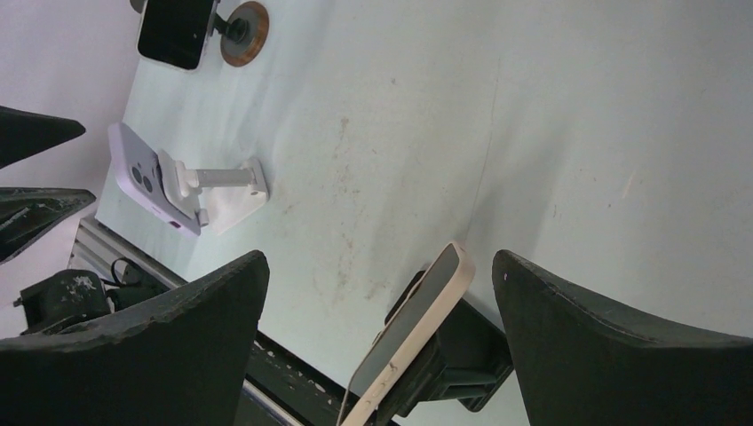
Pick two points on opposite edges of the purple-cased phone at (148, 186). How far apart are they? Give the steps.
Actual span: about 11.5 cm
Endpoints: (110, 126), (174, 227)
Apparent span = sqrt((174 - 110)^2 + (227 - 126)^2) = 120 px
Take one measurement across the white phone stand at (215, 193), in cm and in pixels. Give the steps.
Actual span: about 11.5 cm
Endpoints: (164, 190), (268, 198)
Apparent span = sqrt((268 - 164)^2 + (198 - 190)^2) = 104 px
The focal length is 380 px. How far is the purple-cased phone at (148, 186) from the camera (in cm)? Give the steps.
Distance = focal length * actual span / apparent span = 380 * 11.5 / 120 = 36.4 cm
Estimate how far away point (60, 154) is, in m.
0.666
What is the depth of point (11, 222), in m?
0.275
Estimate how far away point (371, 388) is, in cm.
24.6
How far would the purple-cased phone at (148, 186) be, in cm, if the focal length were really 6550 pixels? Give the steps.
Distance = focal length * actual span / apparent span = 6550 * 11.5 / 120 = 627.7 cm
